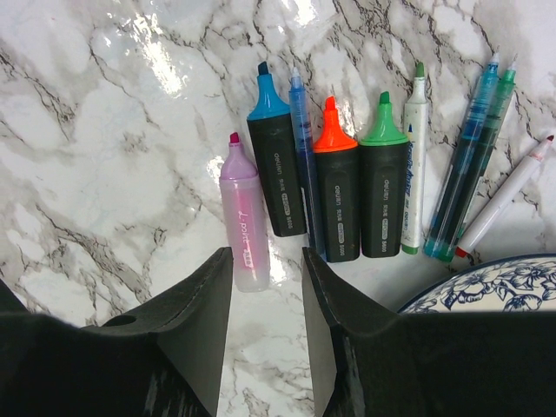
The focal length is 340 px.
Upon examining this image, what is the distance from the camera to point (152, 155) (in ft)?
0.668

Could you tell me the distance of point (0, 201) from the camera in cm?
21.7

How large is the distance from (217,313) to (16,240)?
19.5cm

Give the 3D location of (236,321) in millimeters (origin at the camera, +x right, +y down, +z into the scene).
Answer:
(-32, 82, 249)

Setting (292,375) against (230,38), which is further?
(292,375)

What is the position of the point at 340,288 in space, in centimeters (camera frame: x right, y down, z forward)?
(1.7, 2.2, 9.6)

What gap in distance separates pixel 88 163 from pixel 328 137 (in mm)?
145

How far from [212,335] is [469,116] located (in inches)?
6.91

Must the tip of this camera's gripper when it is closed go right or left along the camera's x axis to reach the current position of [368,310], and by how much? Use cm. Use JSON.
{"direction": "right", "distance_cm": 2.7}

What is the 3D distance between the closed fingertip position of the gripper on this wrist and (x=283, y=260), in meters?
0.082

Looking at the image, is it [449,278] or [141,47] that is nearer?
[141,47]

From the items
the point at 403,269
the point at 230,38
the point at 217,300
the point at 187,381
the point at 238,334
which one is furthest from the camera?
the point at 238,334

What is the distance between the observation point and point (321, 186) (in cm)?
19.4

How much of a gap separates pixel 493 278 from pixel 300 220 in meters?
0.131

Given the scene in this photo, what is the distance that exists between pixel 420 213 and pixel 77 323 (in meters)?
0.255

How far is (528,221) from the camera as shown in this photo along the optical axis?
0.215m

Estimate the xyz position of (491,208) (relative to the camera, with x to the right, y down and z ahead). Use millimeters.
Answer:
(128, -1, 205)

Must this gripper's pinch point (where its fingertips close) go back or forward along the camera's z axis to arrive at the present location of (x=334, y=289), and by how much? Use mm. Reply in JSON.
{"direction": "back", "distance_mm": 54}

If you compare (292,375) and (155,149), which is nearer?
(155,149)

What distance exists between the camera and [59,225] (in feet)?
0.730

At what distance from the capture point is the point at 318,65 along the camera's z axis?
183 mm

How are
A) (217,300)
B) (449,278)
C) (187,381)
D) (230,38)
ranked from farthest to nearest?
(449,278), (230,38), (217,300), (187,381)

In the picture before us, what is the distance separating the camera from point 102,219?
22.0cm

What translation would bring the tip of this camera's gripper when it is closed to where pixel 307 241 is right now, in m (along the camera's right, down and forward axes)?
(0.024, 0.001, 0.075)

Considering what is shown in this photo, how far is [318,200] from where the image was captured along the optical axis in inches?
7.69

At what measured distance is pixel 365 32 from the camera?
17.7 centimetres

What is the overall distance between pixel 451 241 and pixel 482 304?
0.057 metres
